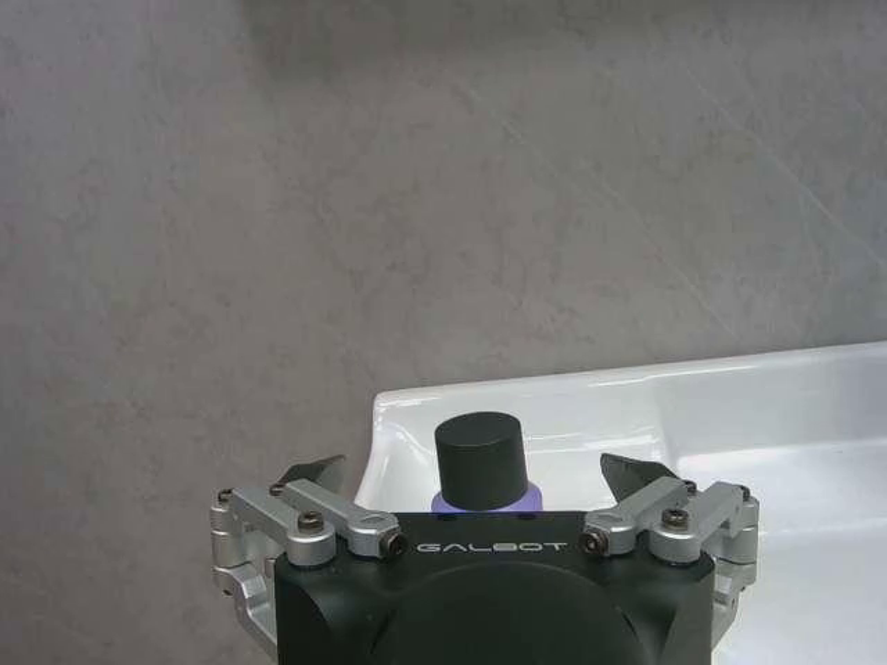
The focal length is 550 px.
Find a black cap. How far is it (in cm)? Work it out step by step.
Position in the image: (481, 464)
Endpoints: (438, 466), (522, 456)
Size in pixels = √((522 − 438)² + (466 − 456)²) = 85 px
True size ≈ 3.3 cm
Depth = focal length × true size ÷ size in pixels = 550 × 3.3 ÷ 85 = 21.4 cm
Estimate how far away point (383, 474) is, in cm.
37.6
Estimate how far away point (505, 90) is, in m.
0.39
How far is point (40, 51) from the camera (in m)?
0.39
